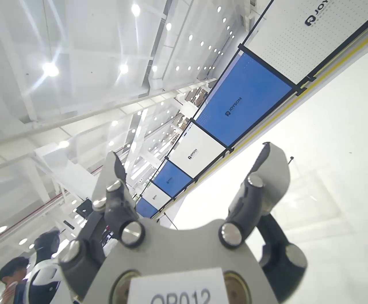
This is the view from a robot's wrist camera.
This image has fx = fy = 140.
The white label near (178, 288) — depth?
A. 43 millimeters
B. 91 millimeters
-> A
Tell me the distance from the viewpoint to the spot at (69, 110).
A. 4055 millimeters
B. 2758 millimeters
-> A
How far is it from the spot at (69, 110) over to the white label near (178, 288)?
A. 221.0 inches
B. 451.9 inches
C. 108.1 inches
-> A
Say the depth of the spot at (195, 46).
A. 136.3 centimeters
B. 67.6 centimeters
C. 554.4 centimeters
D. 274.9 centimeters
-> C
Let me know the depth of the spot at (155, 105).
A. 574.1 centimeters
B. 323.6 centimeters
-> A
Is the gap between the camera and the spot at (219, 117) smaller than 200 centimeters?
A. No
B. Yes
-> A
